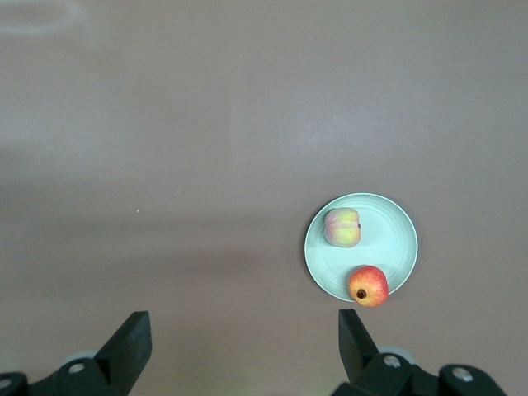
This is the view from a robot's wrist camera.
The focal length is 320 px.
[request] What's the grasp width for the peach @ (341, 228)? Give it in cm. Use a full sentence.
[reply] The real-world width of the peach @ (341, 228) is close to 6 cm.
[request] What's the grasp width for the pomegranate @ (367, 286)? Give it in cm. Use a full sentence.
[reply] The real-world width of the pomegranate @ (367, 286) is close to 7 cm.
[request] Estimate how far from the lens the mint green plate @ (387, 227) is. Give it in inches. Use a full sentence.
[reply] Relative to the camera, the mint green plate @ (387, 227) sits at a depth of 25 in.
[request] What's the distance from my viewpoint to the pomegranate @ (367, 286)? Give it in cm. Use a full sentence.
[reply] The depth of the pomegranate @ (367, 286) is 60 cm.
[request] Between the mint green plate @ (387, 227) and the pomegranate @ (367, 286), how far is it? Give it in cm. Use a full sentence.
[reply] The real-world distance between the pomegranate @ (367, 286) and the mint green plate @ (387, 227) is approximately 13 cm.
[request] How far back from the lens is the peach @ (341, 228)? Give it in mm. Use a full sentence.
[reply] The camera sees the peach @ (341, 228) at a depth of 580 mm.
